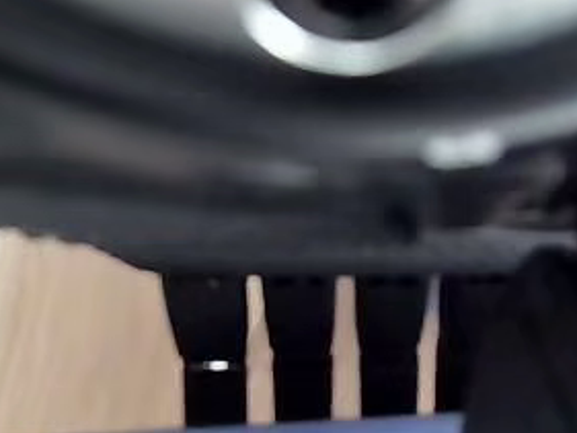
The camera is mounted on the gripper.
sensor-to-pixel (460, 273) distance:
7.6 cm
camera-to-pixel (409, 241) distance:
6.6 cm
further back: pixel (54, 263) or pixel (292, 220):
pixel (54, 263)
pixel (493, 113) z-depth:
5.0 cm
pixel (288, 175) range from camera:
5.6 cm
distance pixel (409, 241) to pixel (288, 175):
1.8 cm
pixel (434, 419) depth estimate:
8.0 cm
